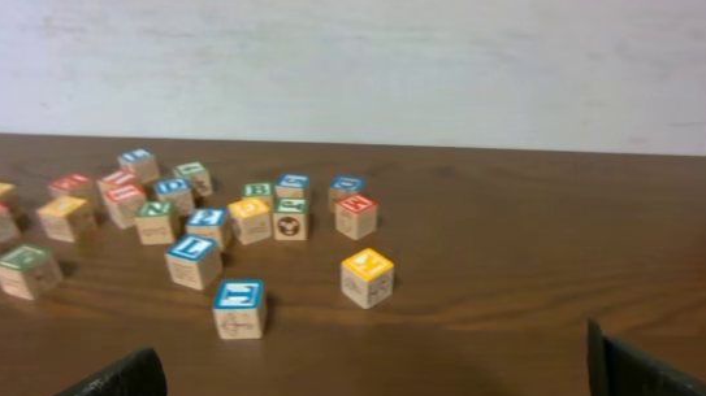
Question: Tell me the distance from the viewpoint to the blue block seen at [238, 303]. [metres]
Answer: 0.291

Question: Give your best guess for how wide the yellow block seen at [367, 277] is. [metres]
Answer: 0.041

